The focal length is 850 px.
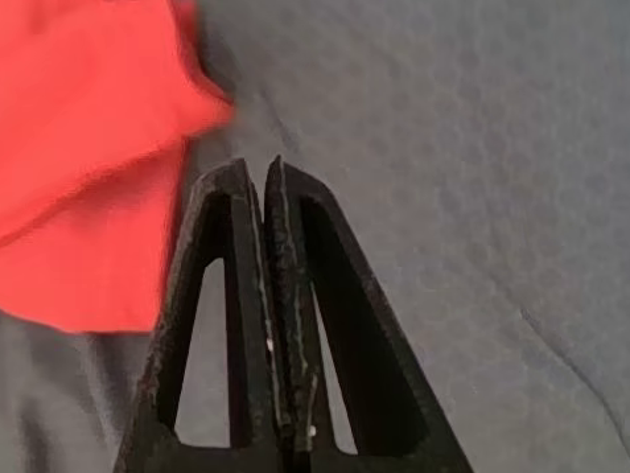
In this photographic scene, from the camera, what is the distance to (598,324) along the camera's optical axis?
241 millimetres

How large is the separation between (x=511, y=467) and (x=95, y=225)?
13.6cm

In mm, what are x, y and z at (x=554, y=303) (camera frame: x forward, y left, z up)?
(244, -63, -18)

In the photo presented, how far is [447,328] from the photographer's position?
0.249 m

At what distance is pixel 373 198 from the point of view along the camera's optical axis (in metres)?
0.252

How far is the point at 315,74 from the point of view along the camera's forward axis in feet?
0.835

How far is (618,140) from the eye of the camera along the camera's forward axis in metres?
0.239

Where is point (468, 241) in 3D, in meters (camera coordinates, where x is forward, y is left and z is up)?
(0.247, -0.041, -0.001)

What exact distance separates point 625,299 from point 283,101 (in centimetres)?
10.7

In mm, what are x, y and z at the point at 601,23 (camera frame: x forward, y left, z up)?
(240, -75, 57)

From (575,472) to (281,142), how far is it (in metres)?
0.121

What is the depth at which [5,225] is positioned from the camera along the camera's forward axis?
257 millimetres

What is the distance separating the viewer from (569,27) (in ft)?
0.795

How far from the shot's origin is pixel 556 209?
24.3 cm

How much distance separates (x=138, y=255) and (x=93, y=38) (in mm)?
64

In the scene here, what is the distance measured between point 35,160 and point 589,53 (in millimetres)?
158

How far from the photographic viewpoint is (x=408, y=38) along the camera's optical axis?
251mm
